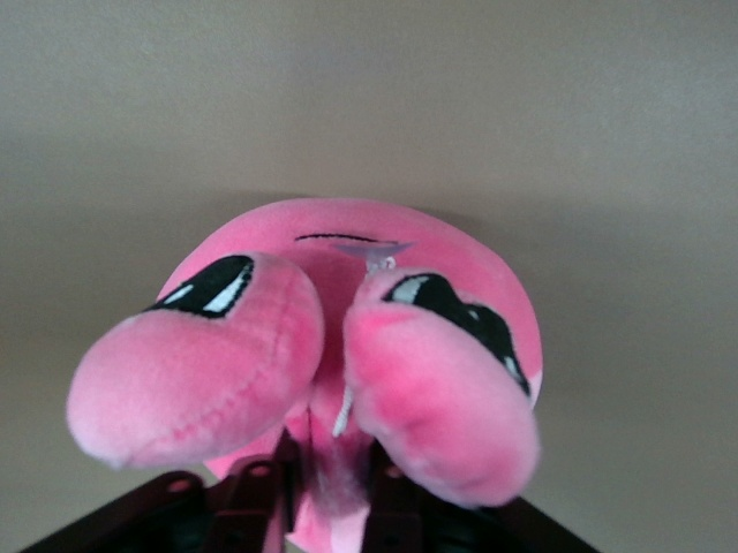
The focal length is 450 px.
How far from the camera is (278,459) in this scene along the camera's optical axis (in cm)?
12.7

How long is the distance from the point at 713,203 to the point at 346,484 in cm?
25.9

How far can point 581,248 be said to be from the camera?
26.3 cm

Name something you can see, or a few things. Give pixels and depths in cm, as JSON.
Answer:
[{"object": "toy", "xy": [345, 333], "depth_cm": 11.1}]

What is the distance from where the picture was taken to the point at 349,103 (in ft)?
0.774

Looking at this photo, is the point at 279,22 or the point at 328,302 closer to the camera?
the point at 328,302

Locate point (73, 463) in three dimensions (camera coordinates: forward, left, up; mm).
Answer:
(310, 209, -130)

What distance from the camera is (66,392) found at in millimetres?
291

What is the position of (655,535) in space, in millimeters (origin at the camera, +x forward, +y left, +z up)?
(336, -216, -195)

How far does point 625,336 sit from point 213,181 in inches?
10.56

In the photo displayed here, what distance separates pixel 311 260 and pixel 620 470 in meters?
0.289

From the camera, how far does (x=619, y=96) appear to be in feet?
0.775

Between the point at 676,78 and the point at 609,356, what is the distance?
6.50 inches

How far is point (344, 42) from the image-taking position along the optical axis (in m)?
0.227

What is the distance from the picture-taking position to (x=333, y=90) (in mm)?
234

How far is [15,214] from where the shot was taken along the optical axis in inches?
9.97

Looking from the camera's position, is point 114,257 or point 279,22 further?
point 114,257
